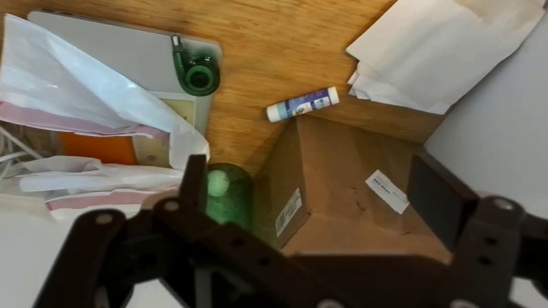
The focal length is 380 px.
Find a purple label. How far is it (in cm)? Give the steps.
Location: (302, 104)
Edges: (285, 109), (329, 96)
Apparent size = √((329 − 285)² + (109 − 96)²) = 46 px
Real size ≈ 5.8 cm
Distance = focal length × real size ÷ apparent size = 380 × 5.8 ÷ 46 = 47.9 cm
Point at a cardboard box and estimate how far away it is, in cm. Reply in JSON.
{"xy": [348, 169], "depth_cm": 47.6}
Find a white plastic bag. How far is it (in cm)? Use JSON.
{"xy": [77, 78], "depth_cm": 44.4}
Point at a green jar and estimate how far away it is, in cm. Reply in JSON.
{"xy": [230, 194], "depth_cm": 60.3}
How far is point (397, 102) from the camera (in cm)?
49.6
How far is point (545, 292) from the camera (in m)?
0.112
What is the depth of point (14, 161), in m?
0.529
